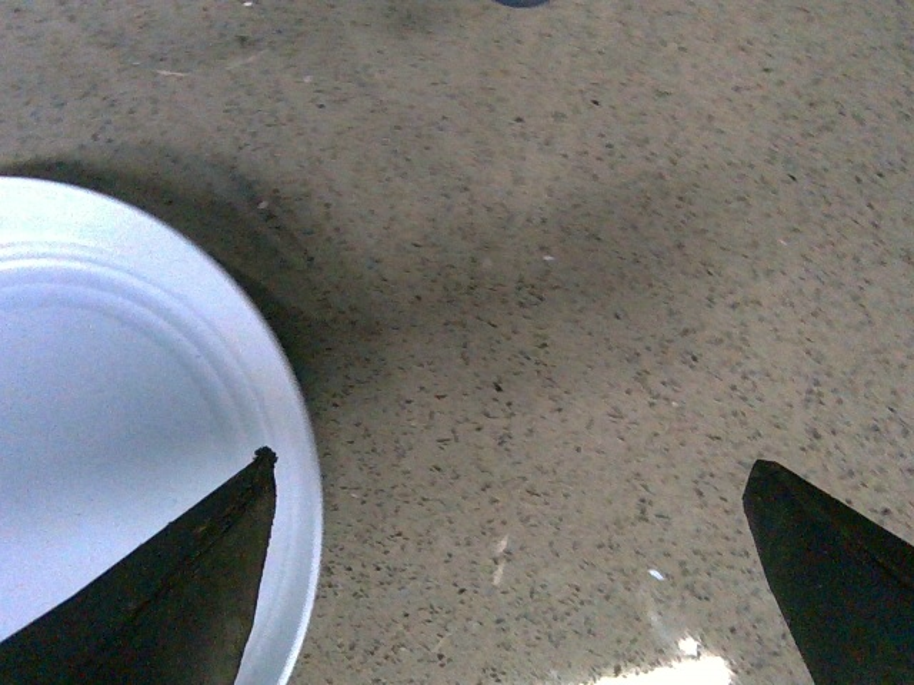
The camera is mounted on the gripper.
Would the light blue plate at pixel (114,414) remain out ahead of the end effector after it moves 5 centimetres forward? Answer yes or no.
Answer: Yes
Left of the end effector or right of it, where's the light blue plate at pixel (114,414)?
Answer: Left
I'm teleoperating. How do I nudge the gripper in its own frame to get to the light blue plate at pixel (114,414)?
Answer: Left 12.9 centimetres / down 5.0 centimetres / forward 8.5 centimetres
